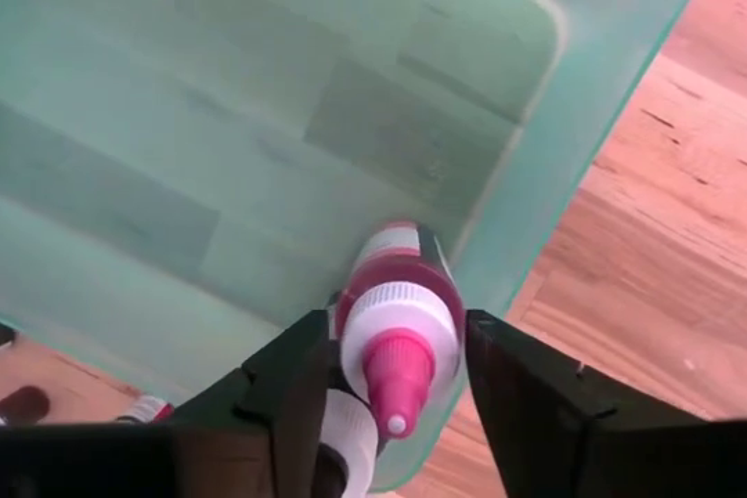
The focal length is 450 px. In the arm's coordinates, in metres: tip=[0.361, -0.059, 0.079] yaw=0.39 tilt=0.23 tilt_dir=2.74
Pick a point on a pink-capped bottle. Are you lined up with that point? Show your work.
Pink-capped bottle: at (396, 325)
Going straight down, the gripper lands at: (402, 328)
Offset right in the picture: about -0.001 m
Offset up in the picture: about 0.003 m
Picture right, in the arm's axes = (cos(yaw), sin(yaw)) = (cos(0.39), sin(0.39)) = (0.925, 0.380)
Picture up, in the arm's axes = (-sin(yaw), cos(yaw)) = (-0.380, 0.925)
Move = offset right * picture right + offset up * picture up = -0.001 * (0.925, 0.380) + 0.003 * (-0.380, 0.925) = (-0.002, 0.002) m
Target = tip + move = (0.361, -0.059) + (-0.002, 0.002) = (0.359, -0.057) m
Distance to move = sqrt((-0.002)^2 + 0.002^2) = 0.003 m
Lined up (within 0.02 m)? 0.003 < 0.02, so yes
